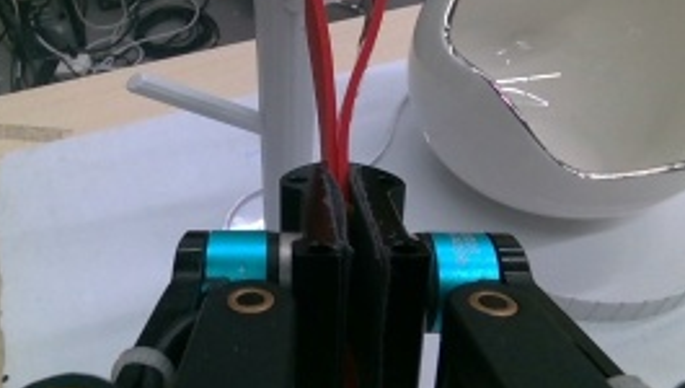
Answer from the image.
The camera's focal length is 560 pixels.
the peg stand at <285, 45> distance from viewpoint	6.6 in
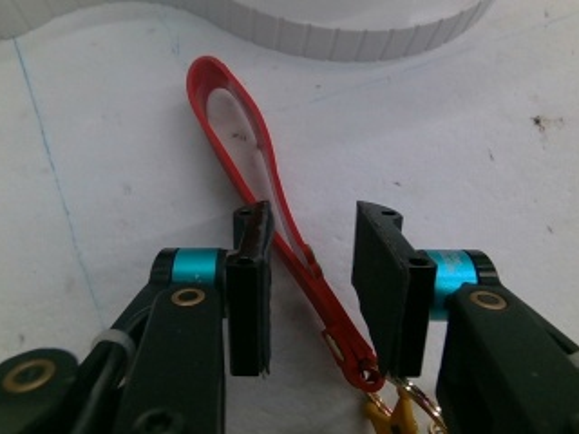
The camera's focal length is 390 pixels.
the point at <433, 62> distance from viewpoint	6.2 in
